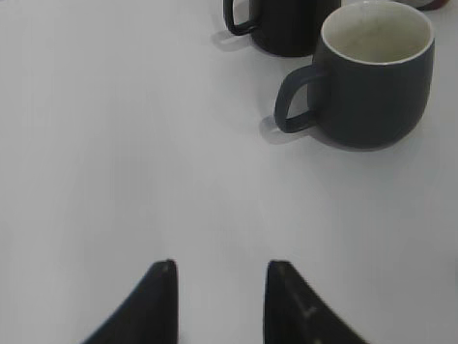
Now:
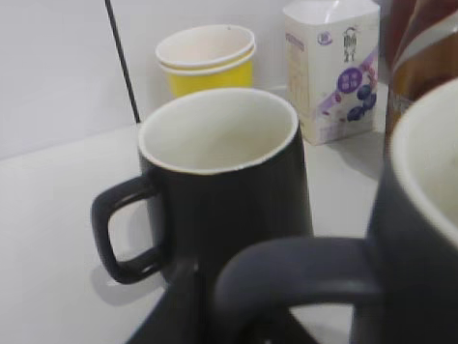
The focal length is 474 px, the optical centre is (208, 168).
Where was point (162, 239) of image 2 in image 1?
[257, 15]
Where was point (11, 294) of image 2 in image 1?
[168, 44]
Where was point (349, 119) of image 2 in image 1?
out of view
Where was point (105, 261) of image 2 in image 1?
[228, 21]
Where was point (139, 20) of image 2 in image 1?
out of view
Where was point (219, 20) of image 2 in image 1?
out of view
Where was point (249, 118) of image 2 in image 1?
out of view
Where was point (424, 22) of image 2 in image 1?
out of view
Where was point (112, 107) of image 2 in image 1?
out of view
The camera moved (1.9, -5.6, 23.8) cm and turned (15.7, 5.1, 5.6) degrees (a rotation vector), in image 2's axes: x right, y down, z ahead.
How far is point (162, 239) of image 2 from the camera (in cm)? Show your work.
In image 1: (257, 15)
Lens distortion: small
Corrected for the turn = (257, 15) rotated by (-15.7, -5.1, -5.6) degrees = (205, 148)
Shift in y = 148 - 239 = -91 px
Pixels from centre = 148 - 168 = -20 px
Depth = (focal length * move down - pixels from centre * move ahead) / shift = (474 * (-5.6) - (-20) * 23.8) / (-91) = (-2654.4 - (-476)) / (-91) = -2178.4 / (-91) = 23.9 cm
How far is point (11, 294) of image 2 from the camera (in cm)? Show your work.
In image 1: (168, 44)
Lens distortion: small
Corrected for the turn = (168, 44) rotated by (-15.7, -5.1, -5.6) degrees = (121, 182)
Shift in y = 182 - 294 = -112 px
Pixels from centre = 182 - 168 = 14 px
Depth = (focal length * move down - pixels from centre * move ahead) / shift = (474 * (-5.6) - 14 * 23.8) / (-112) = (-2654.4 - 333.2) / (-112) = -2987.6 / (-112) = 26.7 cm
